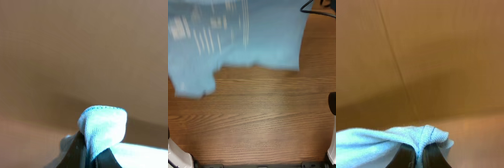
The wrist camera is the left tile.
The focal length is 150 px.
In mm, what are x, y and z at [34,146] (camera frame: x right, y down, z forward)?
(-156, 198, 481)

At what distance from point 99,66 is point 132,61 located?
7.2cm

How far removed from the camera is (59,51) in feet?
1.04

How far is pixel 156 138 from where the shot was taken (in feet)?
1.67

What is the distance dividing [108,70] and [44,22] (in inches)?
6.33

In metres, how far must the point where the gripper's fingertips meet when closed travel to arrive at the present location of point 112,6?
0.22

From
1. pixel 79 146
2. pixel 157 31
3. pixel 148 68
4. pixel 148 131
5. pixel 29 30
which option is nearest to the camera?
pixel 79 146

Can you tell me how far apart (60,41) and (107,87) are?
156mm

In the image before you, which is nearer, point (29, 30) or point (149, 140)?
point (29, 30)

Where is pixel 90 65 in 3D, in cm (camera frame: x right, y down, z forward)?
(1.5, -4.1, 33.2)

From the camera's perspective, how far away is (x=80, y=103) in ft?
1.40

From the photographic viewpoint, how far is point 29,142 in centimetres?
48.6

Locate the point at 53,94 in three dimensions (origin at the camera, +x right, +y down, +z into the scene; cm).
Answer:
(-8.0, 2.9, 41.1)

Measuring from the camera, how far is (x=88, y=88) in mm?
383

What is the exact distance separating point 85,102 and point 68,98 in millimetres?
46

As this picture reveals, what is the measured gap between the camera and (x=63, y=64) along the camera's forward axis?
33.7 centimetres

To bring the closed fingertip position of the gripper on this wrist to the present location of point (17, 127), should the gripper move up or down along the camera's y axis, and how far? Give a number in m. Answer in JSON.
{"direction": "down", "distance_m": 0.110}

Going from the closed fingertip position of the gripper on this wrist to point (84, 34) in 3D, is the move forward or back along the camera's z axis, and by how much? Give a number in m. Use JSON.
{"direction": "forward", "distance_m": 0.187}

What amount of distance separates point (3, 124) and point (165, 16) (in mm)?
532

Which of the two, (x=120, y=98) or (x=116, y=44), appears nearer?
(x=116, y=44)

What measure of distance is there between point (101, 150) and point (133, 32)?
252 millimetres

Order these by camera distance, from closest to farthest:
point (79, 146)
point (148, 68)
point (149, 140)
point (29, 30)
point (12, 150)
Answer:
point (79, 146)
point (29, 30)
point (148, 68)
point (12, 150)
point (149, 140)

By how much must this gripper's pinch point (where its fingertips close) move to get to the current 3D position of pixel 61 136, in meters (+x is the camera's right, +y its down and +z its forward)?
(-0.081, 0.148, 0.434)

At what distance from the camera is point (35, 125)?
52.0 cm

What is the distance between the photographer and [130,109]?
1.396 ft

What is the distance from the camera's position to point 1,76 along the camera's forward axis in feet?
1.24
